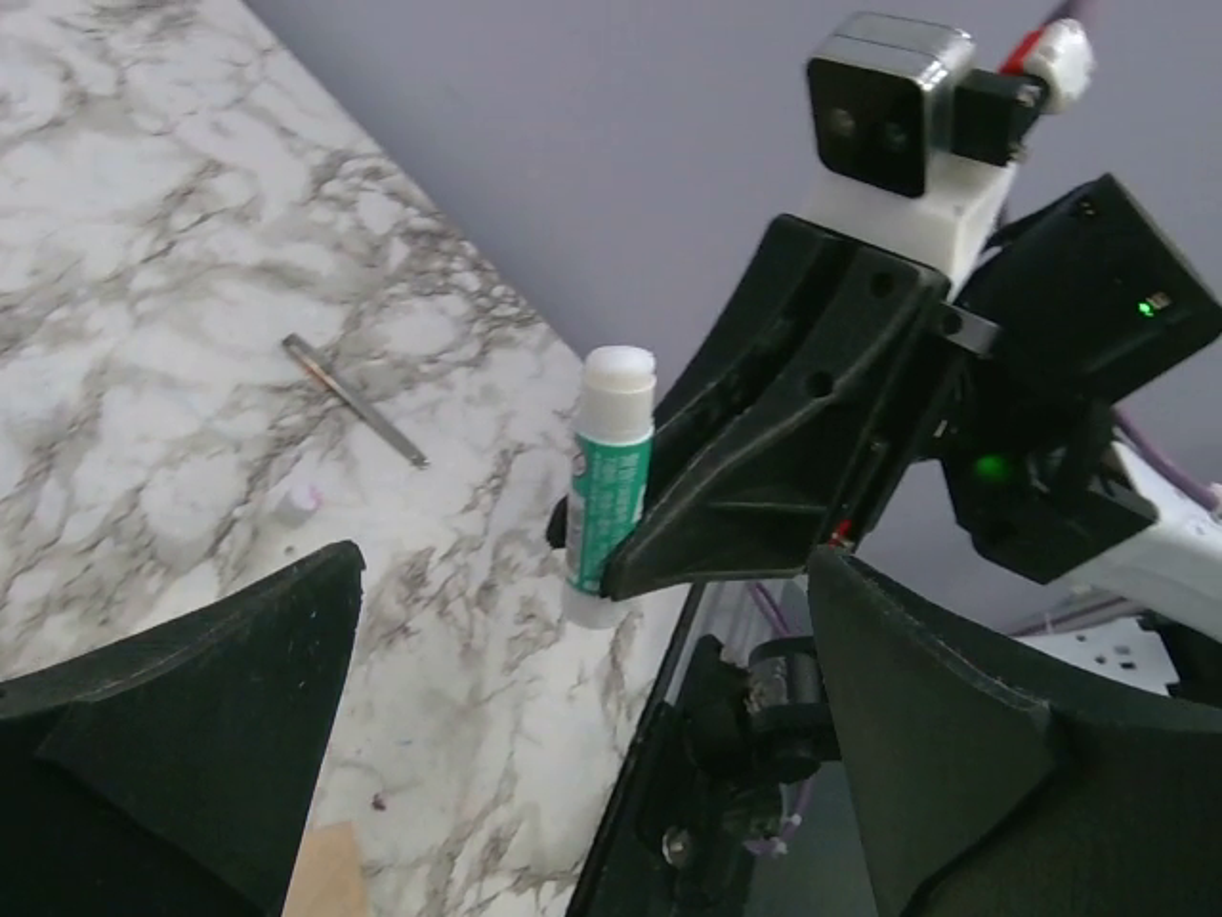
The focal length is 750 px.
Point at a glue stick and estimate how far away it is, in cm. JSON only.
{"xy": [613, 425], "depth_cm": 17.5}
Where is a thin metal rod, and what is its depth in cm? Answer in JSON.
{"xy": [294, 344], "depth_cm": 52.1}
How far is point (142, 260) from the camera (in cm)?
47.8
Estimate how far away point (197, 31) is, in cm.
61.2
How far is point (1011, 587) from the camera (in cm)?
78.3
